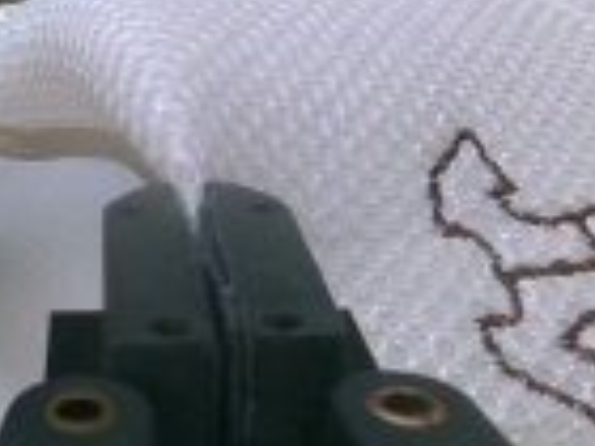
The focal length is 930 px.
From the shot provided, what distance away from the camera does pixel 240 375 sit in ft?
0.268

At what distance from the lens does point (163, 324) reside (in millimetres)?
82

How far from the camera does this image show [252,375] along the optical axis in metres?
0.080

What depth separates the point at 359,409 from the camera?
0.075 metres

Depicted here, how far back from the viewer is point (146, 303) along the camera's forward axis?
0.278 ft

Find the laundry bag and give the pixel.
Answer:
(571, 19)

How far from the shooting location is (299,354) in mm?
81

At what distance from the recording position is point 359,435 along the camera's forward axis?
2.82 inches
